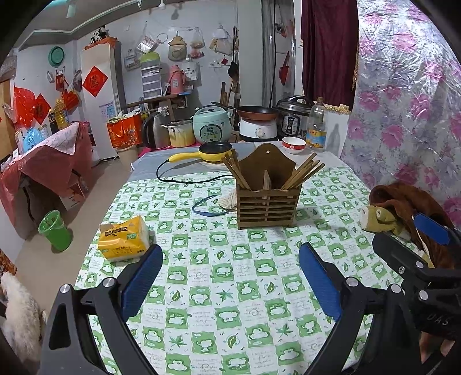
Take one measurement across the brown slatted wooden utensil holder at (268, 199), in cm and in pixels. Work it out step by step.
True span ≈ 19.9 cm
Edges: (267, 143), (270, 226)
Apparent span = √((270 - 267)² + (226 - 143)²) = 83 px
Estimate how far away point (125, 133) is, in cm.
159.0
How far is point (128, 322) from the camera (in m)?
0.231
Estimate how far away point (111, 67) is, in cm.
136.4
